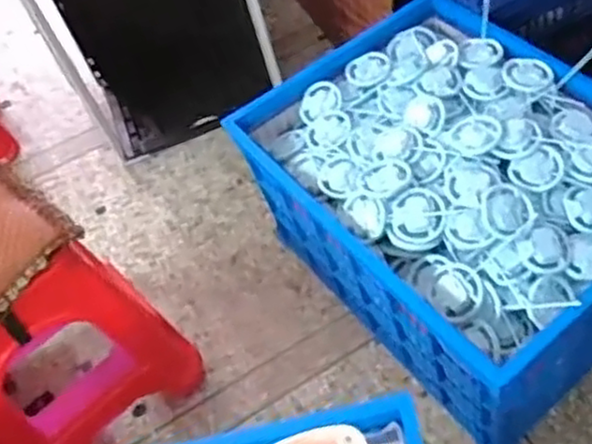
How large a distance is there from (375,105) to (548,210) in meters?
0.455

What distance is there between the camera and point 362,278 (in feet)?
4.555

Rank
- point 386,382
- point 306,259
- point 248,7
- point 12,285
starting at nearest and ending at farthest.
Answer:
point 12,285 < point 386,382 < point 306,259 < point 248,7

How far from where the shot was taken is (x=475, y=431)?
1392 mm

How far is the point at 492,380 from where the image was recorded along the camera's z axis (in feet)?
3.494

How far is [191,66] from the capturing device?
6.784ft

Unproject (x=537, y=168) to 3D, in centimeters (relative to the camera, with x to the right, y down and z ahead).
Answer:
(45.5, -10.1, 125.4)

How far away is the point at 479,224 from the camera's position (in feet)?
4.040

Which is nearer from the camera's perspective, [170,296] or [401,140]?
[401,140]

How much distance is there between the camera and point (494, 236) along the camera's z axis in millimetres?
1200

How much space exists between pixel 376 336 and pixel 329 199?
0.369 m

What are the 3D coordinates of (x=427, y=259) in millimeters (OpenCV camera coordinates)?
(247, 72, 1279)

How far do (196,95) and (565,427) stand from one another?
4.478 feet

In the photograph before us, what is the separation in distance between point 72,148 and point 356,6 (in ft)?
3.247

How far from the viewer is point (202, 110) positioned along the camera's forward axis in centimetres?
210.9

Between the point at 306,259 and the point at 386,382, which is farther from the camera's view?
the point at 306,259

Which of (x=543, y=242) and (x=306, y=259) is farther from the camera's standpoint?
(x=306, y=259)

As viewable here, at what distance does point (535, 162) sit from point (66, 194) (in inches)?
53.35

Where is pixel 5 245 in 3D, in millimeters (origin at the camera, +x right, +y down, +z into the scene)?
(-489, 38, 1265)

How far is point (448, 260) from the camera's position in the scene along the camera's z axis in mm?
1254

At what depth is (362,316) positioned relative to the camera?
155.5 centimetres

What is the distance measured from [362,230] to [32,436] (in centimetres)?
71.5

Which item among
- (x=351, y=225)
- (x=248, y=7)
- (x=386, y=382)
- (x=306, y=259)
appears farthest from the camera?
(x=248, y=7)
